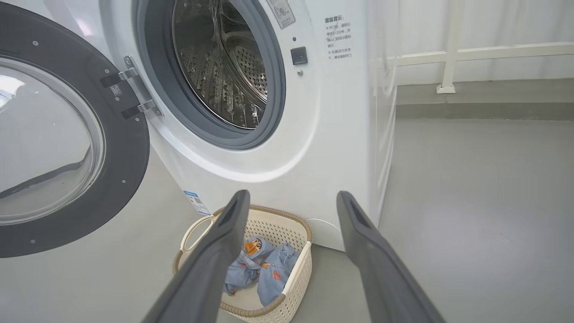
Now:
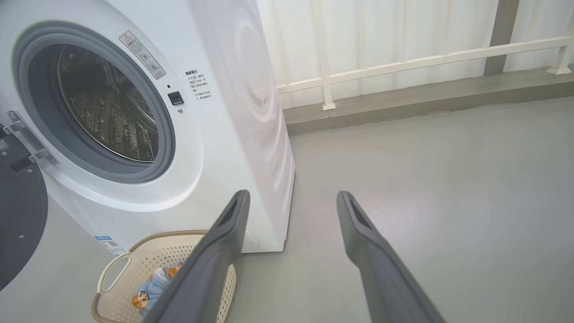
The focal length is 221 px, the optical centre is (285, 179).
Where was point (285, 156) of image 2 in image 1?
[390, 144]
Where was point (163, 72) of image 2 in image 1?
[292, 19]
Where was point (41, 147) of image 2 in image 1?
[149, 97]
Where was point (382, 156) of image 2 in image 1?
[517, 165]
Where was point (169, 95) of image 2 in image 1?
[292, 51]
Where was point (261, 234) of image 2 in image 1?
hidden
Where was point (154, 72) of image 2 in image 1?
[281, 19]
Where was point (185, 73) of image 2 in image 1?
[325, 20]
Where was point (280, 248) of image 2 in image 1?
hidden
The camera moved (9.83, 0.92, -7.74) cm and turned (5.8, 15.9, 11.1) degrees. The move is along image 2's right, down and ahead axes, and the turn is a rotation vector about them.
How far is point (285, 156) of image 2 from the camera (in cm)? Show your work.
Same point in image 1: (390, 144)
Lens distortion: small
Without the rotation = (390, 144) rotated by (-5.8, -15.9, -11.1) degrees = (316, 156)
Disparity in x = 316 − 285 = 31 px
Pixels from centre = 316 − 285 = 31 px
Depth = (focal length × move right − pixels from centre × move ahead) ÷ disparity = (221 × 9.83 − 31 × (-7.74)) ÷ 31 = (2172.43 − (-239.94)) ÷ 31 = 2412.37 ÷ 31 = 77.8 cm
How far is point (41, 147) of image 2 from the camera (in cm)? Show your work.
Same point in image 1: (149, 97)
Lens distortion: too large to triangulate
Depth by eye ≈ 49.4 cm
